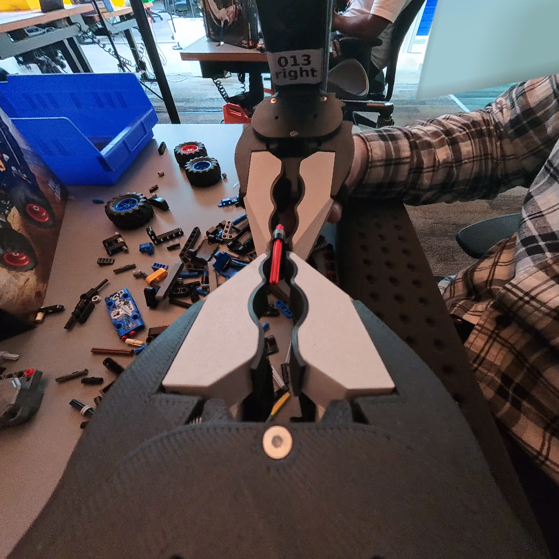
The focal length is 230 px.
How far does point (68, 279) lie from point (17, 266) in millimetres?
43

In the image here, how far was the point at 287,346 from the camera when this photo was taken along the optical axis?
0.730 ft

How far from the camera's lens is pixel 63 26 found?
1.778 metres

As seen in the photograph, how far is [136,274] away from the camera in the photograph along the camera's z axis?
271 millimetres

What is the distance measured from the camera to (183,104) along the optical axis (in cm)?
264.7

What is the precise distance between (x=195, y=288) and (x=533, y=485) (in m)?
0.369

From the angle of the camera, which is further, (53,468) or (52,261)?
(52,261)

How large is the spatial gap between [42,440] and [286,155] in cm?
29.7

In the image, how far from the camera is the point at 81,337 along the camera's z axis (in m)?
0.232

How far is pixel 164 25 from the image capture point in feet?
12.776

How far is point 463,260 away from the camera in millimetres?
1231

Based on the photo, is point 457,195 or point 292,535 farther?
point 457,195

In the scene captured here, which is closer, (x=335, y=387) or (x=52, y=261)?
(x=335, y=387)

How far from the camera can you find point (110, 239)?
30.5cm

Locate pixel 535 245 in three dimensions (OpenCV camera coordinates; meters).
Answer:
(0.240, -0.032, 0.220)

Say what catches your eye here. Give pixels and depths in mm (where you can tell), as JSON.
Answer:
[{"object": "blue bin", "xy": [78, 130]}, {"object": "red axle", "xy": [276, 262], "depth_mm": 133}, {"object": "grey table", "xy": [75, 230], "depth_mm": 328}]

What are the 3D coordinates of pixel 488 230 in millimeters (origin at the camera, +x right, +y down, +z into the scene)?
(384, -90, 432)

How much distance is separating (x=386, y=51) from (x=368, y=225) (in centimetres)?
178.9
